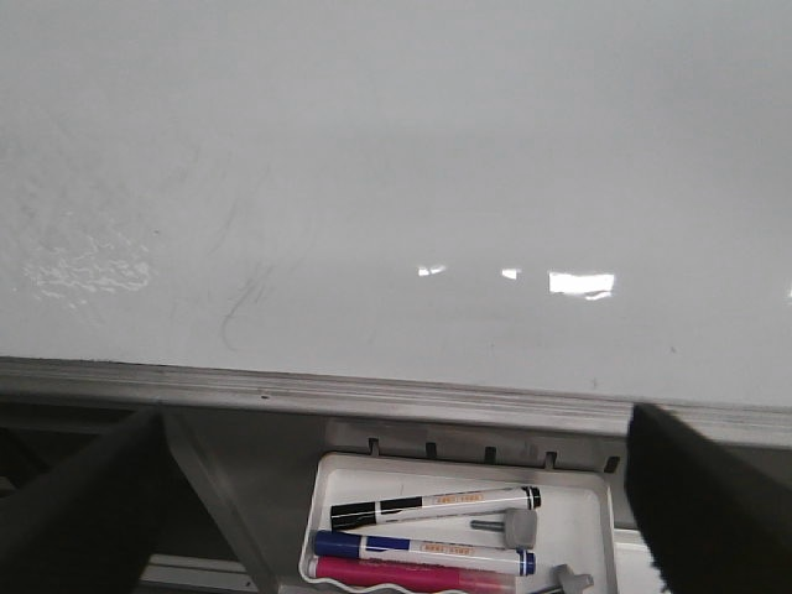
Imagine wiping the image blank with a sideways stroke beginning at the right border. Does the small white tray at pixel [576, 516] vanish ahead of the centre point? Answer: Yes.
Would nudging the camera rightward bring the small white tray at pixel [576, 516] closer to the middle of the view? Answer: Yes.
